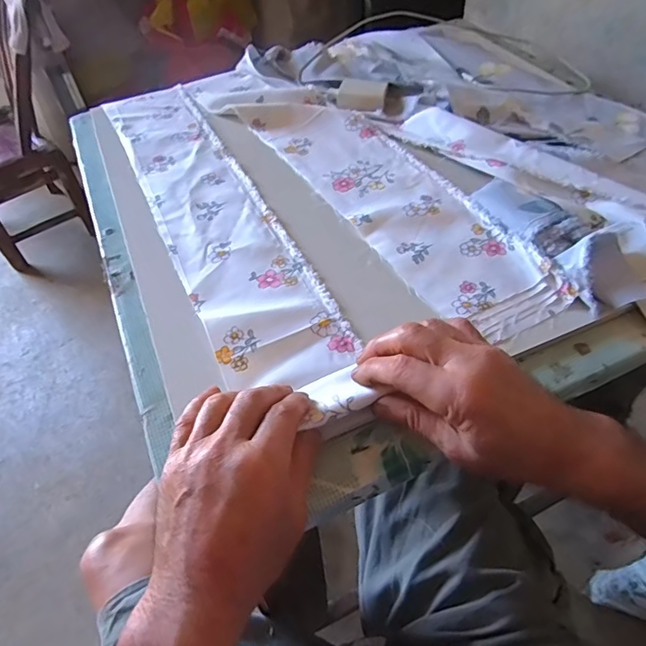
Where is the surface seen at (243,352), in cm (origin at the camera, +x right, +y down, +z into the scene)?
(-6.3, 2.3, 39.6)

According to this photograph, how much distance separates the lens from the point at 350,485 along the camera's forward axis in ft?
1.113

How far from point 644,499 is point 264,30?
2.060 meters

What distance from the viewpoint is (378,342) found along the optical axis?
353mm

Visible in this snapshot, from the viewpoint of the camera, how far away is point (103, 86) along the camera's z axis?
1689 millimetres

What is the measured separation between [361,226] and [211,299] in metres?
0.163

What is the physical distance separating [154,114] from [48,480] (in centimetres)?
77.7

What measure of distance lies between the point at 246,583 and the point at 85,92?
1.815 m

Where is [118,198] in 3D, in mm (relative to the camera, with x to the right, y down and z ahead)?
(-226, -138, 555)

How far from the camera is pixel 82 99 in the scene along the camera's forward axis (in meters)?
1.656

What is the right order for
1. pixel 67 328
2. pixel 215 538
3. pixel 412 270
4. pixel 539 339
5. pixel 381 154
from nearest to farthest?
1. pixel 215 538
2. pixel 539 339
3. pixel 412 270
4. pixel 381 154
5. pixel 67 328

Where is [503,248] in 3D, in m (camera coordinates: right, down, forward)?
(0.166, -0.068, 0.460)

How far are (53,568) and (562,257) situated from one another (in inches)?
39.12

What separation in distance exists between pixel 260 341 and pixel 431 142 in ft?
1.073

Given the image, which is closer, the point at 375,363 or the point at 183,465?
the point at 183,465

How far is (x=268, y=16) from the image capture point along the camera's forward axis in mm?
1830

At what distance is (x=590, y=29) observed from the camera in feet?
2.647

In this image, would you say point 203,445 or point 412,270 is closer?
point 203,445

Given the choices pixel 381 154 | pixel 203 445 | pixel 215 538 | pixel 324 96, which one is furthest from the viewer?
pixel 324 96

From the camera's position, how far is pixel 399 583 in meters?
0.505

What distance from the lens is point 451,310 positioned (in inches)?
16.36

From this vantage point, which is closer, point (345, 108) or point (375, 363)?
point (375, 363)

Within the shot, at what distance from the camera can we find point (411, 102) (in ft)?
1.985
